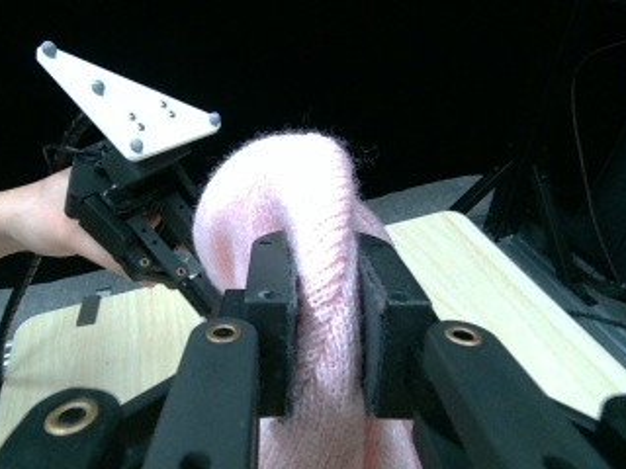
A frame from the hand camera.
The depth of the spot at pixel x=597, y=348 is 457 mm.
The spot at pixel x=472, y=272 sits 539 mm from the camera.
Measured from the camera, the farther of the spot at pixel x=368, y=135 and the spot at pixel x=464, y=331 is the spot at pixel x=368, y=135.
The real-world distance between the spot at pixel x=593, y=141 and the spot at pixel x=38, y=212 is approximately 1458 mm.
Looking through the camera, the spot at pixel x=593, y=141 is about 1303 mm away.
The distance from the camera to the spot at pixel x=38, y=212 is 265 mm.
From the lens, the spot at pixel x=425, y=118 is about 1309 mm away.
